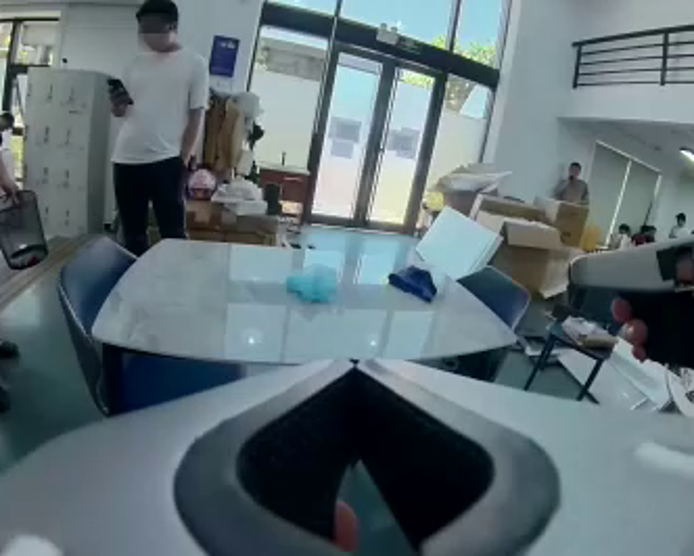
1. Is the spot at column 481, row 84 less than 2 meters away from where the picture was taken?
a: Yes
b: No
b
2. Distance of the spot at column 82, row 78 from the lens?
a: 2.2 meters
b: 1.5 meters
a
3. the depth at the spot at column 559, row 193?
a: 4.4 meters
b: 6.8 meters
a
4. Taking 3 meters as the threshold, is the spot at column 590, row 147 beyond it from the camera?
a: No
b: Yes
b
5. Distance from the spot at column 481, row 84 to the spot at column 373, row 161?
a: 0.9 meters
b: 2.0 meters
c: 9.0 meters
d: 4.2 meters
b
6. Along the viewing direction, how far away is the spot at column 383, row 279?
a: 0.3 meters
b: 0.5 meters
c: 0.1 meters
d: 1.2 meters
d
7. Give the depth of the spot at column 481, row 51 relative to the camera.
a: 3.5 meters
b: 1.8 meters
a
8. How much distance separates the camera from the spot at column 373, row 161?
a: 8.2 meters
b: 3.9 meters
b
